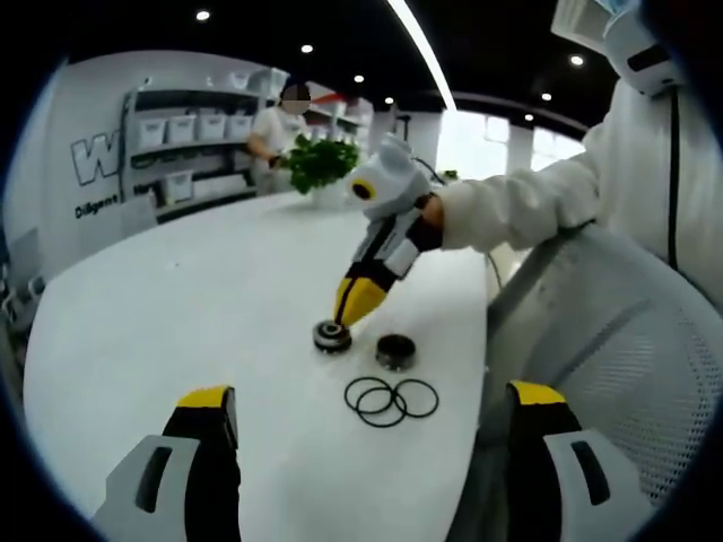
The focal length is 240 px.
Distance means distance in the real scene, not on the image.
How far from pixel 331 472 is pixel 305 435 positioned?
1.53 inches

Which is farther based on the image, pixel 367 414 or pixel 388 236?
pixel 388 236

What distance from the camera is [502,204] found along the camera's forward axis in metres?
0.248

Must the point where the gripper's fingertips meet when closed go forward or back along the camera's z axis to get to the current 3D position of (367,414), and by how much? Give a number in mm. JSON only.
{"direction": "forward", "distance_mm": 66}

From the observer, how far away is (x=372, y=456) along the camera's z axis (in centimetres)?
14.5

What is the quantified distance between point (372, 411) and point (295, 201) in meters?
1.096

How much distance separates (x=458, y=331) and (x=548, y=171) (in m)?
0.255

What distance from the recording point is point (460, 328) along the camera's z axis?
0.978 feet

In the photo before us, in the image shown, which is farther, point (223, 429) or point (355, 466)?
point (355, 466)

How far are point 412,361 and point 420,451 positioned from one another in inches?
4.07

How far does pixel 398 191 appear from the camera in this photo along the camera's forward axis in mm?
222

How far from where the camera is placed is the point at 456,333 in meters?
0.287

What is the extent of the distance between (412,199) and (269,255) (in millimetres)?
351

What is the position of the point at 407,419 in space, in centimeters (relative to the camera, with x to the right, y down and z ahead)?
(3.4, 12.1, 17.8)

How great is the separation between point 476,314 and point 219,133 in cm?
241.9

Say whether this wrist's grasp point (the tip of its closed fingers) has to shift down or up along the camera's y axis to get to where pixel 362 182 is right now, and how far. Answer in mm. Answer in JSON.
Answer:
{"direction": "up", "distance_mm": 156}

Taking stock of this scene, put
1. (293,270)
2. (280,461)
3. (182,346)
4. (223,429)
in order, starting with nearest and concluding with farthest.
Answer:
(223,429) → (280,461) → (182,346) → (293,270)

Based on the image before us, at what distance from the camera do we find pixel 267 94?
1.904 metres

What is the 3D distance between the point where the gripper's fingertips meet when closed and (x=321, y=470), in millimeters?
90

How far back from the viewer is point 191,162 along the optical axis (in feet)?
6.114

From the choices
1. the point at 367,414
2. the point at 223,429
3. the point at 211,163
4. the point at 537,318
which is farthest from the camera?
the point at 211,163

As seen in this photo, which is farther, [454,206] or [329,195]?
[329,195]

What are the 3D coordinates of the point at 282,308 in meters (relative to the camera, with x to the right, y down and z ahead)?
(-0.114, 0.042, 0.310)

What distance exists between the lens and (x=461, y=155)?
4.359m

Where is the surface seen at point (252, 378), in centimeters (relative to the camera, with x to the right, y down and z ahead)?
(-11.2, 9.9, 20.1)

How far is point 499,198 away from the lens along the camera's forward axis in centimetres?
24.8

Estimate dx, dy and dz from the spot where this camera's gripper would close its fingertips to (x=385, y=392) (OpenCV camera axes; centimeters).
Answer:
(1.4, 4.8, 8.9)
